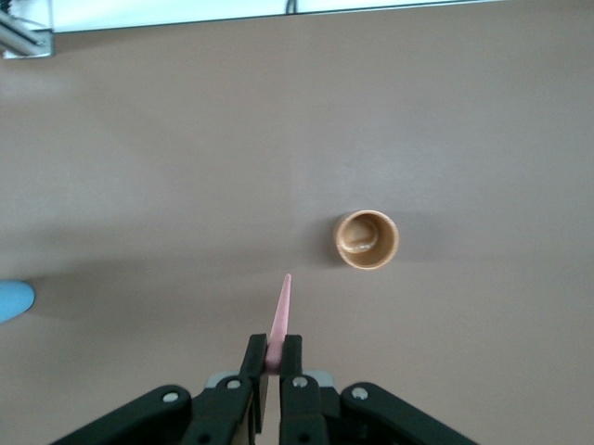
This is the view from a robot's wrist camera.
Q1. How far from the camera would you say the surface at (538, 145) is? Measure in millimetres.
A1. ~574mm

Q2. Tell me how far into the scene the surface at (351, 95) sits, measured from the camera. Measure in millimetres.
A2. ~588mm

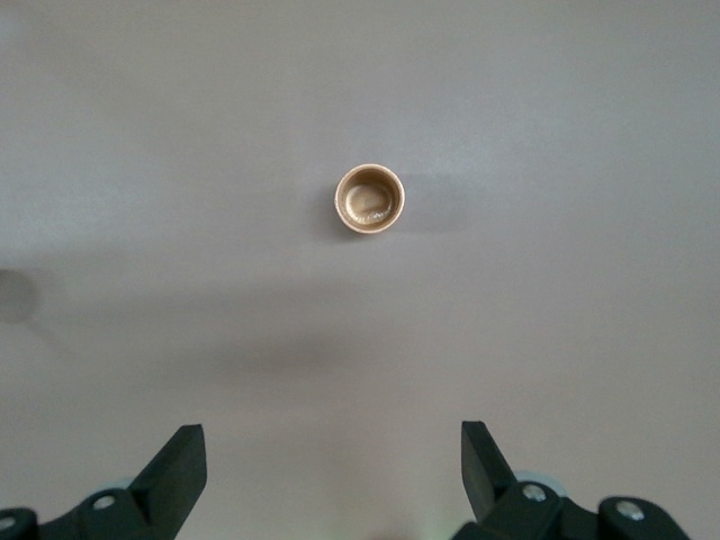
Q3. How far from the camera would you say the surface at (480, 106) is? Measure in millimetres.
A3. ~605mm

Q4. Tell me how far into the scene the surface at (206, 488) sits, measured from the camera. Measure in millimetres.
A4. ~700mm

